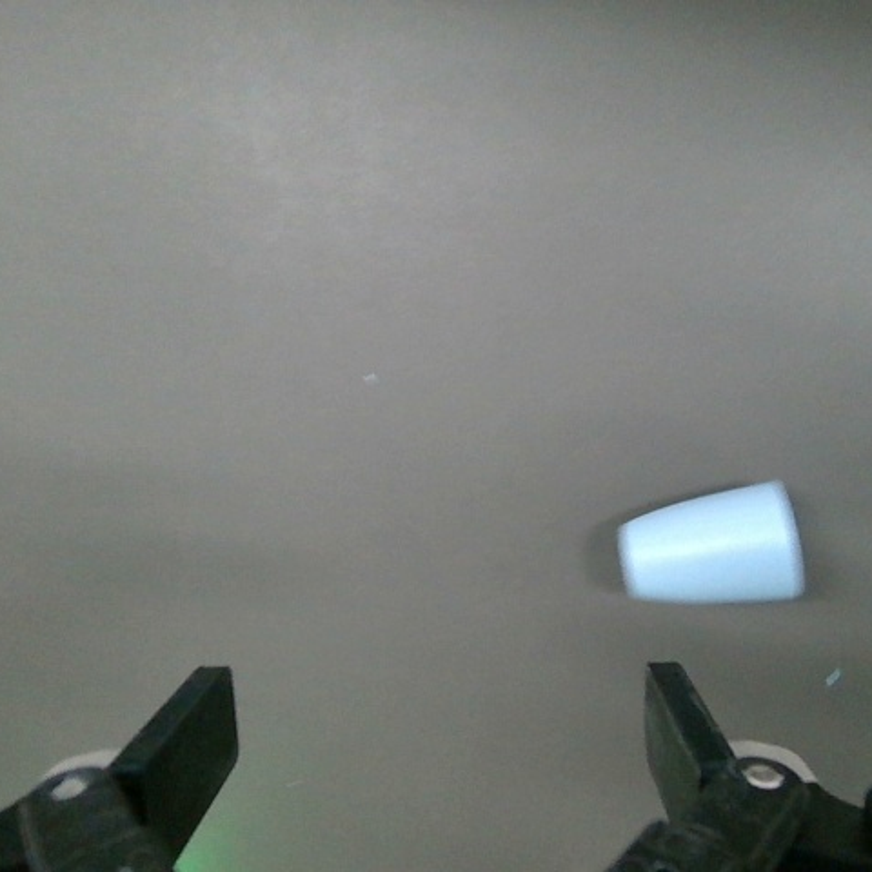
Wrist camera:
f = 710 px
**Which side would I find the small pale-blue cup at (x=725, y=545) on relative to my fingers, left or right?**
Right.

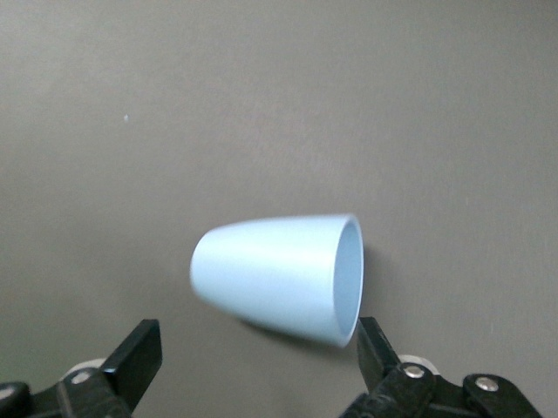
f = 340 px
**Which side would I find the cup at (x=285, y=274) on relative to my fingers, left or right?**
Right.

